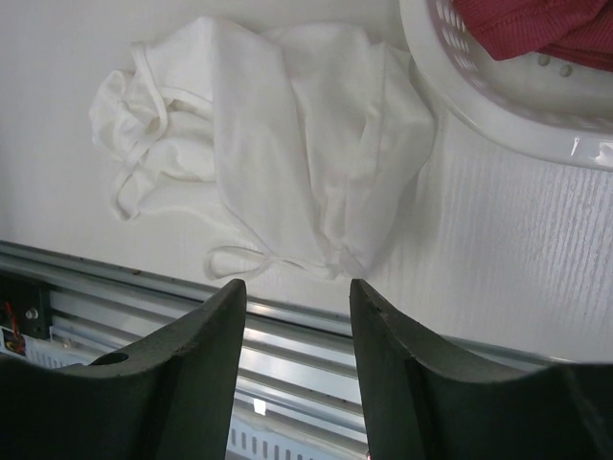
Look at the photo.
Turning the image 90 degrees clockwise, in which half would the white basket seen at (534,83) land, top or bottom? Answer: Bottom.
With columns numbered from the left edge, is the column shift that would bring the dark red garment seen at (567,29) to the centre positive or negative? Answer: Negative.
